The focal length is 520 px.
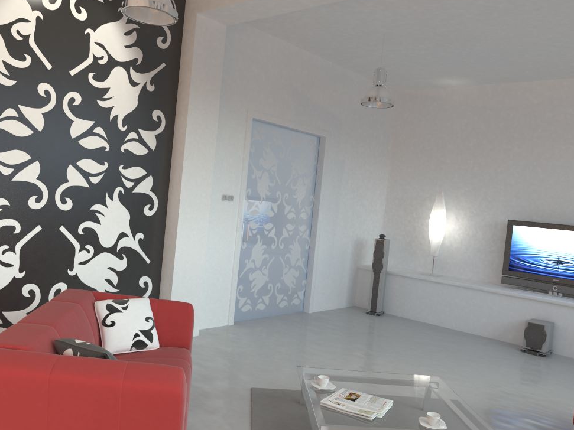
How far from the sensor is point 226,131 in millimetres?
5926

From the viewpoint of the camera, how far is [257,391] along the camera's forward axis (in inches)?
161

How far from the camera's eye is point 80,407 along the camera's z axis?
7.56ft

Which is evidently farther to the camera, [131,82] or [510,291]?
[510,291]

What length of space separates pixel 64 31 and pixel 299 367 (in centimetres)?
339

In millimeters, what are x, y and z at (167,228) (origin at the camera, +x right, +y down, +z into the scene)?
(-1226, 137, 5392)

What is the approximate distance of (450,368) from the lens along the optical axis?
527 cm

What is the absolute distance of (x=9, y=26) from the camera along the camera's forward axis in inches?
163

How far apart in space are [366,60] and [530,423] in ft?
15.8

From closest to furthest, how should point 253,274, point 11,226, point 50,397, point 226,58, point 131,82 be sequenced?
point 50,397, point 11,226, point 131,82, point 226,58, point 253,274

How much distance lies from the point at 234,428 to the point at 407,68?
17.8 ft

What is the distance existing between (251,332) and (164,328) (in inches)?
88.0

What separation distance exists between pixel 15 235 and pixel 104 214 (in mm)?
798

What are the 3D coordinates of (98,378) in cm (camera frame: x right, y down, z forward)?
(-83, 72, 230)

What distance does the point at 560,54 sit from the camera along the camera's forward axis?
598cm

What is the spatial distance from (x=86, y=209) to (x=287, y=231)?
2.89 metres

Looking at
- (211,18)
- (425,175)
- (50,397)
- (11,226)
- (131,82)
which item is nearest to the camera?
(50,397)

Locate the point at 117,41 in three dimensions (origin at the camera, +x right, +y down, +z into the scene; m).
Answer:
(-1.56, -1.60, 4.85)

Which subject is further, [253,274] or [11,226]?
[253,274]

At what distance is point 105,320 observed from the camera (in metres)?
3.55

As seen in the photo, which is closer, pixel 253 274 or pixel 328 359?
pixel 328 359

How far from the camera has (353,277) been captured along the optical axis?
8.11m

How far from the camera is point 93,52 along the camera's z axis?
15.4 ft
